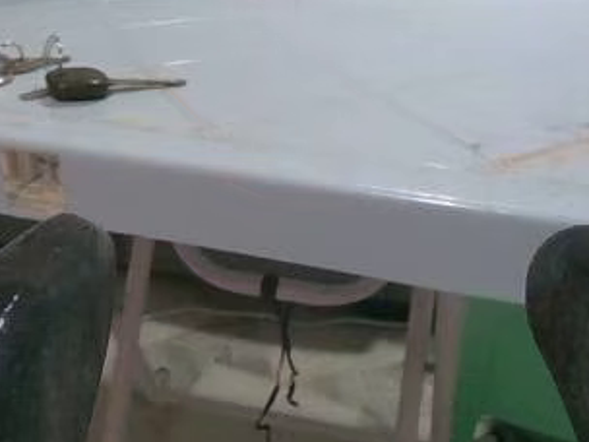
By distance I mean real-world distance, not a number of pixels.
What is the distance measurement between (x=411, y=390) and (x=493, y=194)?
0.511 meters

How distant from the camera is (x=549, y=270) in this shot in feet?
0.331

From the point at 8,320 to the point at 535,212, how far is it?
265 millimetres

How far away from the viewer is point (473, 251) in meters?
0.319

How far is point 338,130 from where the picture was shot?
0.365m

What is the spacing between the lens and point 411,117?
38.4 cm

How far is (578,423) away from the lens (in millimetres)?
92

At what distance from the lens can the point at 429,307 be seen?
2.565 ft

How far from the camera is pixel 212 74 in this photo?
0.442 meters

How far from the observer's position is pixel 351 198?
1.070 ft

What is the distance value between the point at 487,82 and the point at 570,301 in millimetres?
360

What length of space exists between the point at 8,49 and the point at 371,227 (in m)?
0.288

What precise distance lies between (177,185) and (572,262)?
26.1 cm

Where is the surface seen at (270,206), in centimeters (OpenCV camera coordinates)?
(-1.1, -0.7, 33.5)

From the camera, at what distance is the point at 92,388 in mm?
91

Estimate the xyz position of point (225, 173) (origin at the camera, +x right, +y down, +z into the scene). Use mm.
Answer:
(-29, -20, 333)

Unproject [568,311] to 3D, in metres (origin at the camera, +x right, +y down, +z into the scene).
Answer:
(0.032, 0.010, 0.094)

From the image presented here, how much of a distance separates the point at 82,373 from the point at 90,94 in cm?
33.3
